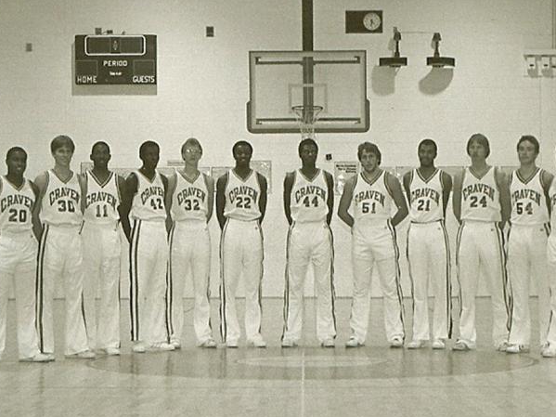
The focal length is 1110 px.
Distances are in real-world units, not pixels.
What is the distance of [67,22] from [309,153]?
10315 mm

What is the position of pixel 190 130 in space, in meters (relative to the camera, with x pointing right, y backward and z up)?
(-1.53, -19.54, 1.37)

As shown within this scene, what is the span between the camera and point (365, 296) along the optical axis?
1042 cm

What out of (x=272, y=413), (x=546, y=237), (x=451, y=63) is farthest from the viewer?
(x=451, y=63)

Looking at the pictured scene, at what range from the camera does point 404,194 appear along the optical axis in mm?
10668

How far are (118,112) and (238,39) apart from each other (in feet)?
8.09

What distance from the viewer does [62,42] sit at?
1956cm

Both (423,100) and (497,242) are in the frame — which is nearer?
(497,242)

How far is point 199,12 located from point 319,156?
3.30 meters

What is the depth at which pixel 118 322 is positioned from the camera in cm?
1015

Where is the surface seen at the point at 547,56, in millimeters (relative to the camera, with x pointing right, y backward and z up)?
(4765, -19406, 2697)

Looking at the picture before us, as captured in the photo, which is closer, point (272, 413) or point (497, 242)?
point (272, 413)

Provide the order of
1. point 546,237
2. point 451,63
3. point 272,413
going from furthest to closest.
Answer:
point 451,63 > point 546,237 > point 272,413

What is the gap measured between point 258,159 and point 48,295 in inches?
398

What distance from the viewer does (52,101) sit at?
19.6m

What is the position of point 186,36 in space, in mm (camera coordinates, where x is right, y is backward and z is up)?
(-1609, -19513, 3012)

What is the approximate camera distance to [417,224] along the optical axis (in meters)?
10.3

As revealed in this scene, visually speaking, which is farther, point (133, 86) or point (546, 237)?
point (133, 86)

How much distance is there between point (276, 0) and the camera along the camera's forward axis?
19494mm

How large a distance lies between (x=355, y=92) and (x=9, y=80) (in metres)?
6.71

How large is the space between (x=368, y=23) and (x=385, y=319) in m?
9.96

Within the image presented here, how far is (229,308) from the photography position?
1056cm

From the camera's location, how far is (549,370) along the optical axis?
8.54 metres
